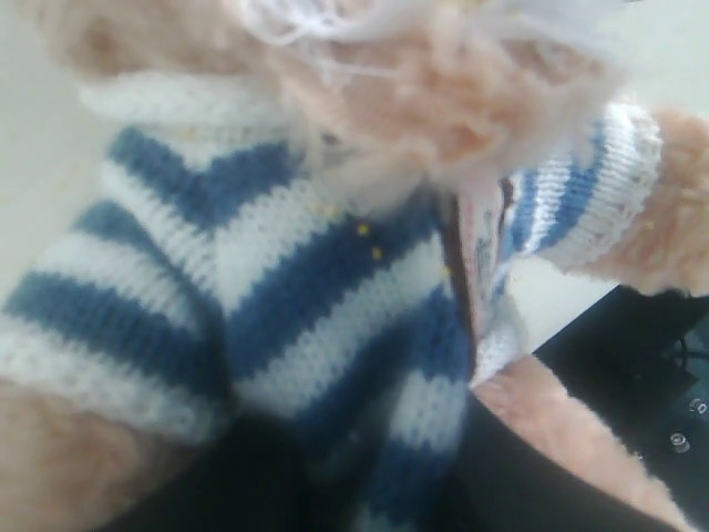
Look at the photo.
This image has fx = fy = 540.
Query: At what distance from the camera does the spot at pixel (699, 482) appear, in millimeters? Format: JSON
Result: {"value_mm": 303}
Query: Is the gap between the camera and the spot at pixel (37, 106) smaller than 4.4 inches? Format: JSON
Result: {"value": false}
